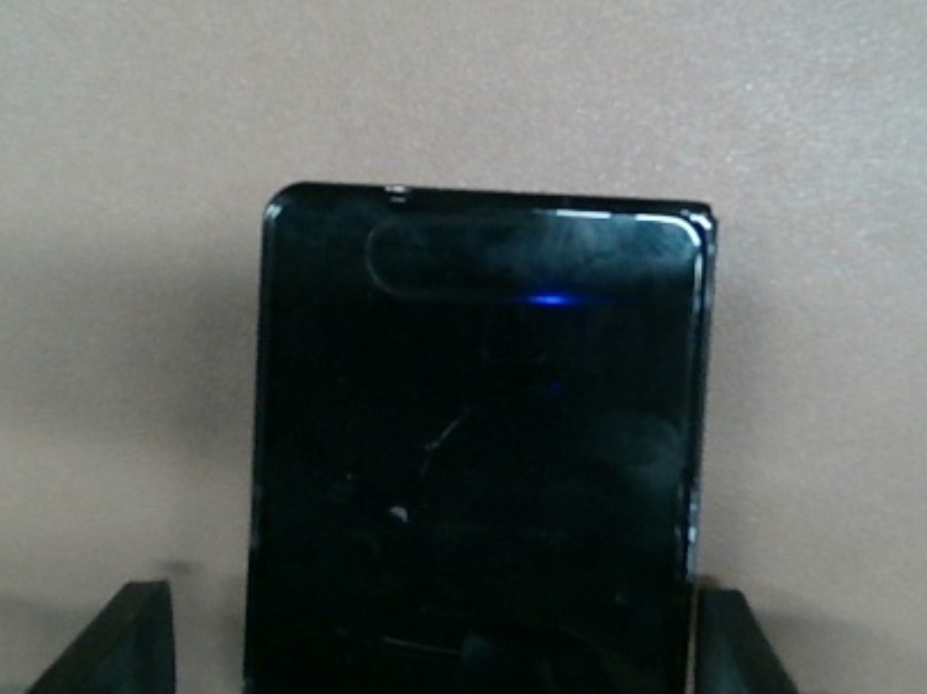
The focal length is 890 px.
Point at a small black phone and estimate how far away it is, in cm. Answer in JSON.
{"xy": [481, 398], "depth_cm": 13.3}
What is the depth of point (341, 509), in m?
0.137
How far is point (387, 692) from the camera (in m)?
0.137
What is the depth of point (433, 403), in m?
0.134
